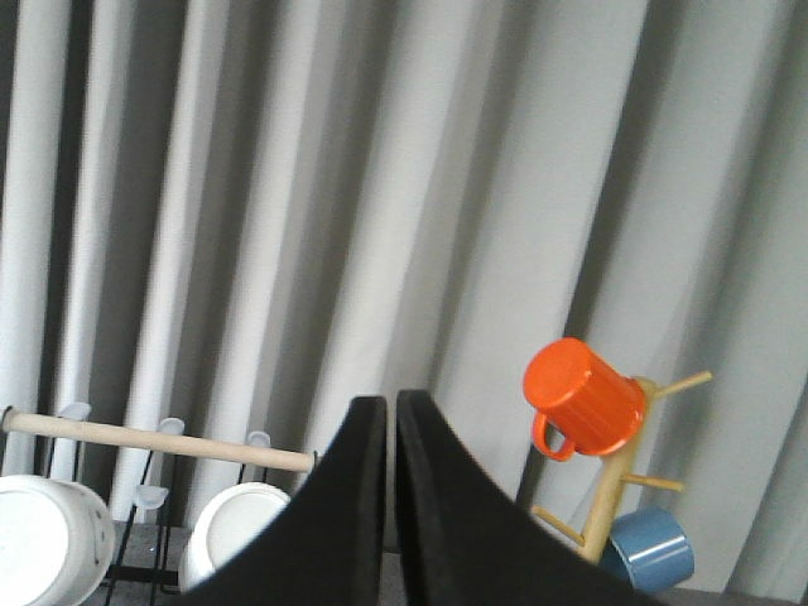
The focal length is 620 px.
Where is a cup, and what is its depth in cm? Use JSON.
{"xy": [594, 404], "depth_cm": 47.5}
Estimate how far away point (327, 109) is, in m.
0.57
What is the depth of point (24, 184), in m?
0.53
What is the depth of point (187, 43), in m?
0.53
